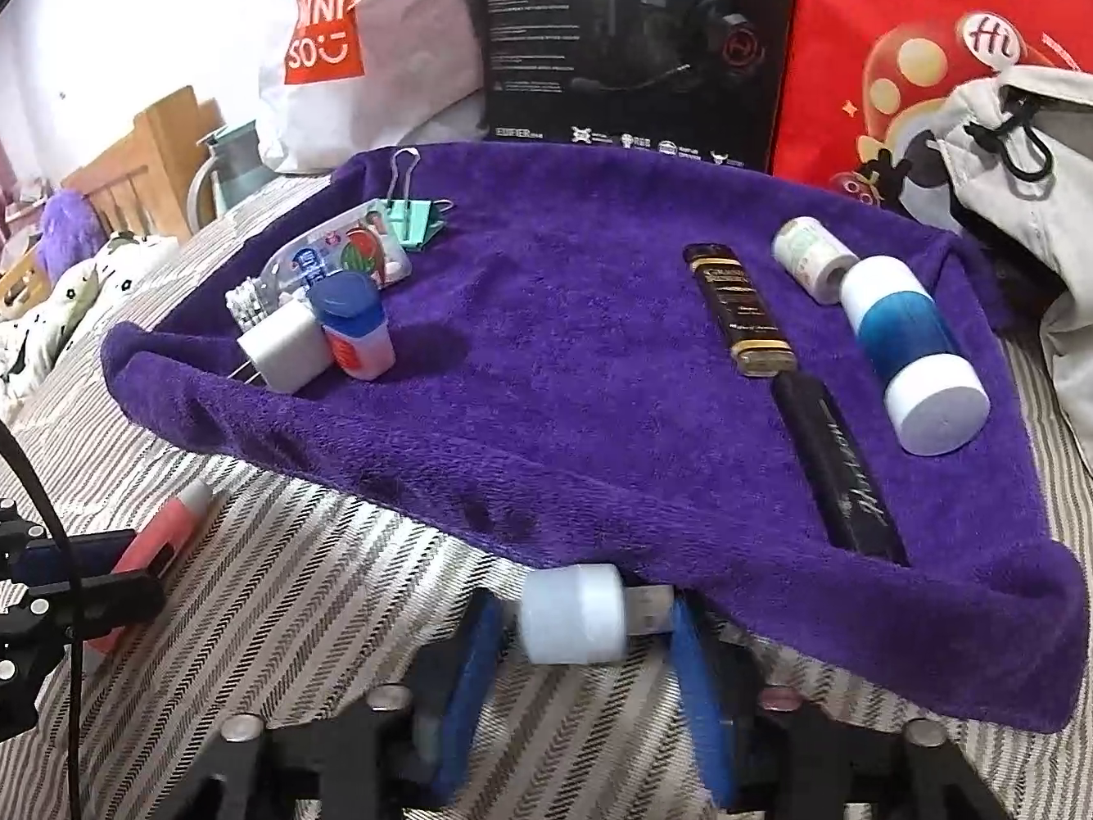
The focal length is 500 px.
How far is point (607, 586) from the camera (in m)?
0.106
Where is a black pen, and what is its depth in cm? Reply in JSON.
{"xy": [738, 302], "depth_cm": 17.6}
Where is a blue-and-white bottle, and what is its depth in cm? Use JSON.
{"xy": [902, 343], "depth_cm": 13.7}
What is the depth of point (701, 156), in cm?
27.2
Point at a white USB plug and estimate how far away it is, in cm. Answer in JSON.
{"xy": [575, 613], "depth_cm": 10.5}
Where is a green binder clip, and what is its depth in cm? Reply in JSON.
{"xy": [419, 220], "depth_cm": 21.9}
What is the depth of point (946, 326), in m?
0.138
